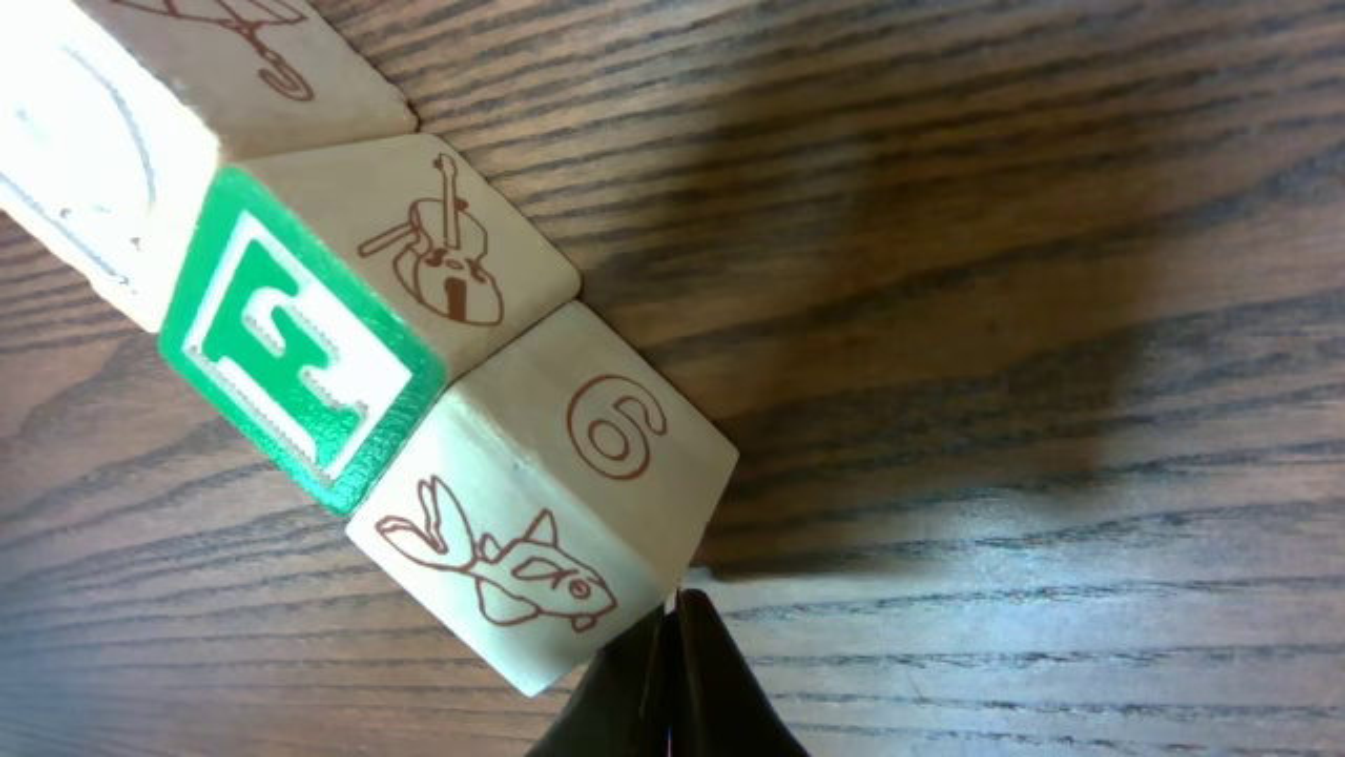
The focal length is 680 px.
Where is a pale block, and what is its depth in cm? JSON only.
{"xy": [530, 518], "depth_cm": 6.7}
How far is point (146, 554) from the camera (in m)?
0.16
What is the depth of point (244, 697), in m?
0.17
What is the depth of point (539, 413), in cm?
7.1
